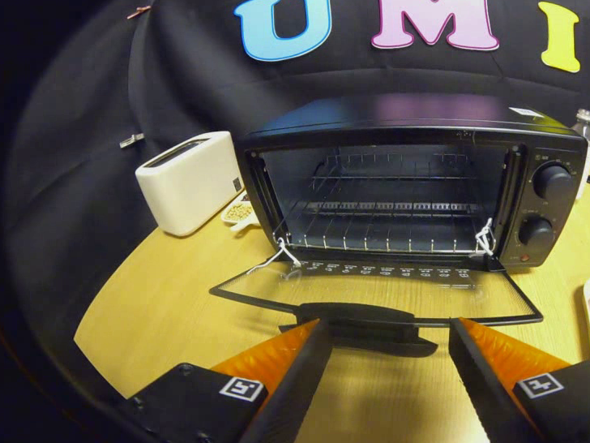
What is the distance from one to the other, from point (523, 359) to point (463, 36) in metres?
0.81

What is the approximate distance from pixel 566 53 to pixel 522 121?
2.422ft

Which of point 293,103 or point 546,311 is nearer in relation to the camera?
point 546,311

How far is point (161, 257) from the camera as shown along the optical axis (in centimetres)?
50.0

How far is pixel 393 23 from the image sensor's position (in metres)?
0.49

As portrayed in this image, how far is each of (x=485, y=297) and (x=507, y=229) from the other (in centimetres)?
8.9

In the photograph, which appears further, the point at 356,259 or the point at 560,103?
the point at 560,103

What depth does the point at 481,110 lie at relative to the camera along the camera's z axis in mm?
195

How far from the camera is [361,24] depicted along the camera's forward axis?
1.722 feet

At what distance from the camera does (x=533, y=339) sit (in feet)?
0.49

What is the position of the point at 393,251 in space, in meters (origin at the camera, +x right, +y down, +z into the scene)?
(0.110, 0.040, 0.284)

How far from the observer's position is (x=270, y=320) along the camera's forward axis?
0.964ft

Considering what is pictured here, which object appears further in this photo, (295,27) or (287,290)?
(295,27)

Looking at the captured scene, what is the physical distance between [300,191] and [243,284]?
16.0 centimetres

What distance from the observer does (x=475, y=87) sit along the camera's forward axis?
51.4cm

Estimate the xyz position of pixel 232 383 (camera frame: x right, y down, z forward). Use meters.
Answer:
(-0.029, 0.064, 0.077)

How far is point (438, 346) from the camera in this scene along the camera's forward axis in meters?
0.19
